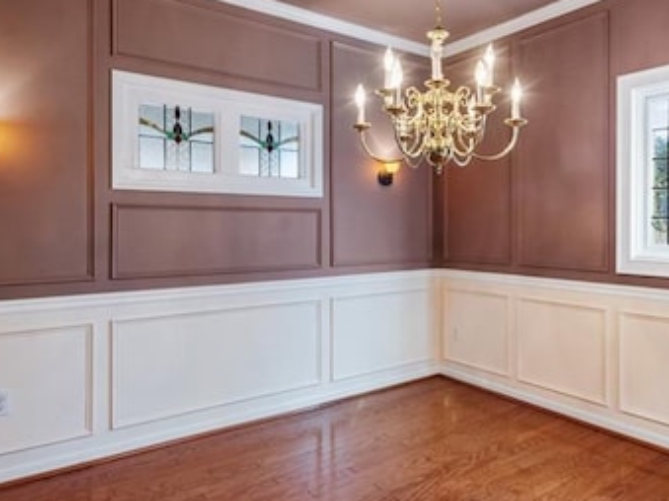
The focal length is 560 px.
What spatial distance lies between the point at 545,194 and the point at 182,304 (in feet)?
8.77

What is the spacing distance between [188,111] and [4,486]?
2.41m

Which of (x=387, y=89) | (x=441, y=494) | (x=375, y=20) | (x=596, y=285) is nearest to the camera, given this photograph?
(x=387, y=89)

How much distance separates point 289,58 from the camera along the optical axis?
4263mm

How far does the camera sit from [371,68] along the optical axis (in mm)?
4633

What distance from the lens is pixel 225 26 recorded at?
4.03 meters

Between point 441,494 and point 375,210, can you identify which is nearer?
point 441,494

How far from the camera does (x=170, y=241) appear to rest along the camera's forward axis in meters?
3.89

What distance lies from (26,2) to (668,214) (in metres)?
3.98

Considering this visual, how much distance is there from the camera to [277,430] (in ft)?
13.0

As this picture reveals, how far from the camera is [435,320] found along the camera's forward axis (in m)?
5.07

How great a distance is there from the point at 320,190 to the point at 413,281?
1.19 metres

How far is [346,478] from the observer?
317 centimetres

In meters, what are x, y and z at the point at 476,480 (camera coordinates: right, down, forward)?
(0.80, 1.28, 3.02)

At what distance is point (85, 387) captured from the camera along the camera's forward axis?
3634mm

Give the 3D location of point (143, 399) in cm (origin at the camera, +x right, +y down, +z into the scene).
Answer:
(-116, 94, 380)

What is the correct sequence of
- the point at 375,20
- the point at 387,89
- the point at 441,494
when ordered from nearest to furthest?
1. the point at 387,89
2. the point at 441,494
3. the point at 375,20

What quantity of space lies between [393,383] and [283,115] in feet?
7.76

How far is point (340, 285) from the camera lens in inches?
179

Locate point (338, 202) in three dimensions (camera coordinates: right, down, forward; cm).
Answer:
(6, -38, 453)

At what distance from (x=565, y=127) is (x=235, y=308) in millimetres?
2684

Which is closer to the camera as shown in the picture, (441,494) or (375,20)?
(441,494)

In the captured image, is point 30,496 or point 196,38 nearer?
point 30,496
